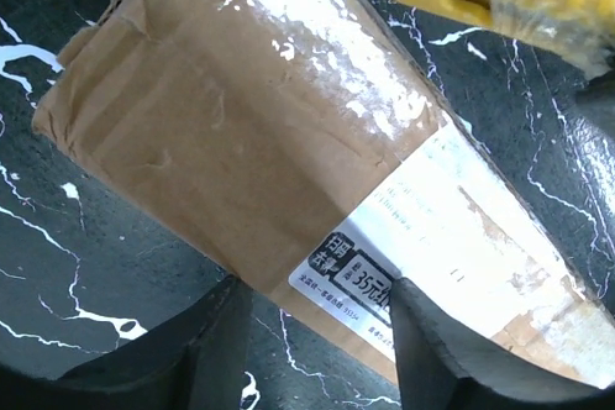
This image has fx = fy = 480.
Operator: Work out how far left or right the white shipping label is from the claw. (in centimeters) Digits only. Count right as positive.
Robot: 3.4
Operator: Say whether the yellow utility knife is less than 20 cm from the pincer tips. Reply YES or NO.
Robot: YES
